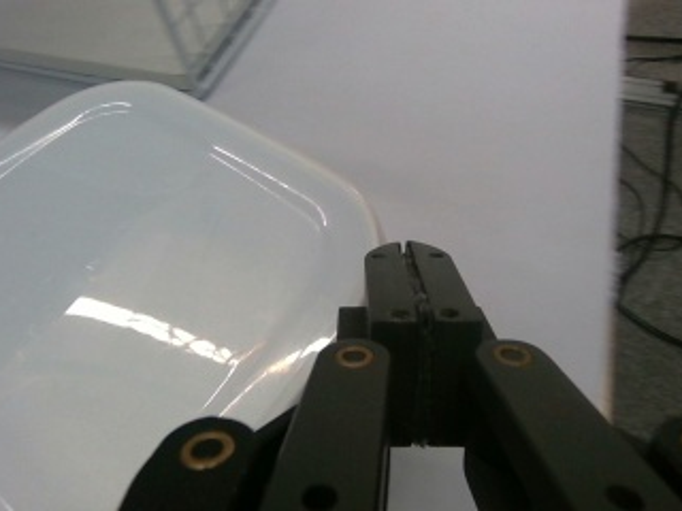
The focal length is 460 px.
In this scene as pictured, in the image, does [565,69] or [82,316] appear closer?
[82,316]

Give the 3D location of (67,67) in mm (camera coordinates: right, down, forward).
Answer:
(-146, -101, 253)

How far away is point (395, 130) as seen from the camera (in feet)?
0.71

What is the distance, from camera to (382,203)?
0.20m

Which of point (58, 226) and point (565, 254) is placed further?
point (58, 226)

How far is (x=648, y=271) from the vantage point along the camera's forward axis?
94.9 centimetres

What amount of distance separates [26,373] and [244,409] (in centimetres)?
8.6

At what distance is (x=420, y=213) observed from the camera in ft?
0.63

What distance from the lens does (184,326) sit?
0.18 m

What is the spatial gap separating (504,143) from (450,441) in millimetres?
162

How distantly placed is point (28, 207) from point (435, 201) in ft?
0.58

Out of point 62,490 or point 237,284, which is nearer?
point 62,490

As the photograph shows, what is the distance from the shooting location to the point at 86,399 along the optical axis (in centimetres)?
16.7

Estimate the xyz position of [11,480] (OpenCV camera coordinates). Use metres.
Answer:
(-0.099, 0.068, 0.144)

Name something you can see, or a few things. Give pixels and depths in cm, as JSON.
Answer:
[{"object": "dish", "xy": [114, 309], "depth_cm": 18.5}]

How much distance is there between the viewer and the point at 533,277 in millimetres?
170

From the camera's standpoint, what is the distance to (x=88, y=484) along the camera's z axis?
0.14m

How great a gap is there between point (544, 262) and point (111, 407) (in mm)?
165
